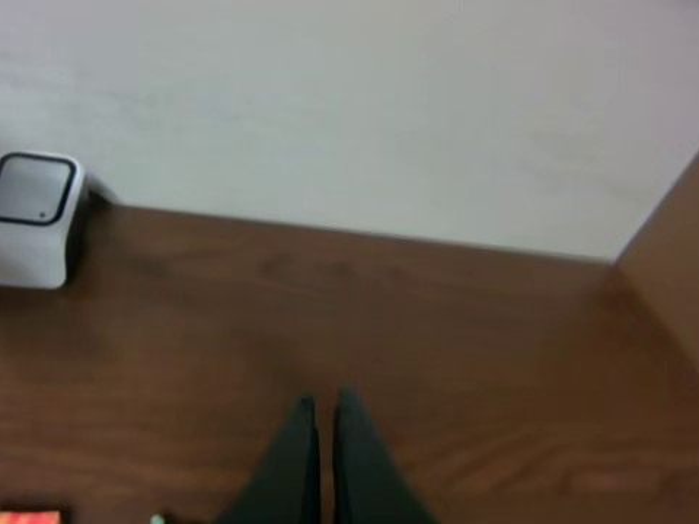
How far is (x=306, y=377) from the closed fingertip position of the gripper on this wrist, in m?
0.365

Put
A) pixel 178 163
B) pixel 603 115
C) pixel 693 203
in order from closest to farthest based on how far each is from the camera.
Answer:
pixel 178 163, pixel 603 115, pixel 693 203

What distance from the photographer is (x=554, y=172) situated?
0.625 m

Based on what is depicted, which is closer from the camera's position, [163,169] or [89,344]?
[89,344]

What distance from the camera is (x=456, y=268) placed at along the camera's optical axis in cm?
64.1

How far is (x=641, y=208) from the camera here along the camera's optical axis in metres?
0.687

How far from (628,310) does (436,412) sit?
36.6cm

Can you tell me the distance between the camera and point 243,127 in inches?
20.68

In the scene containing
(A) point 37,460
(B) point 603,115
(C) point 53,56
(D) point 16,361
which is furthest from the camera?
(B) point 603,115

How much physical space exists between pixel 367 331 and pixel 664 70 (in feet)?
1.474

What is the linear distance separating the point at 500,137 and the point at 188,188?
38.3cm

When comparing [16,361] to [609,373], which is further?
[609,373]

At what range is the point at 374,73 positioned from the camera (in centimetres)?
50.9

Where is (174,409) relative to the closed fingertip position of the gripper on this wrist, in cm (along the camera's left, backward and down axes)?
(14.3, -29.7, 9.1)

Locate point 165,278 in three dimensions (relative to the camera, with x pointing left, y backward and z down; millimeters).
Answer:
(200, -501, 18)

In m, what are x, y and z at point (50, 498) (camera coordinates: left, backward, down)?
(0.211, -0.318, 0.167)

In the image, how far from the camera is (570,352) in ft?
1.860

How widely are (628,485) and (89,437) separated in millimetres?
474

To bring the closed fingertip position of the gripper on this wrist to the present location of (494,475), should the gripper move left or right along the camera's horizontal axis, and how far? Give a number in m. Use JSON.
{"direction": "right", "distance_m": 0.132}

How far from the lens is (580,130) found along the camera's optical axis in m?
0.590

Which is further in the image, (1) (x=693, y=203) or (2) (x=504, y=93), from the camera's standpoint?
(1) (x=693, y=203)

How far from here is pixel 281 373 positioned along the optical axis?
17.62 inches

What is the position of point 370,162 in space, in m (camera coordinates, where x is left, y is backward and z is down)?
(-0.025, -0.578, -0.121)

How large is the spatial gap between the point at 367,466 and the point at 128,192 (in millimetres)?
572

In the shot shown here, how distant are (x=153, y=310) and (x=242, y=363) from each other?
0.109 m

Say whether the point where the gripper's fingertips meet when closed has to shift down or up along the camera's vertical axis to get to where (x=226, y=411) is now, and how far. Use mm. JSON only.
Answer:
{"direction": "down", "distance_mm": 95}

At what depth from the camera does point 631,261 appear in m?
0.713
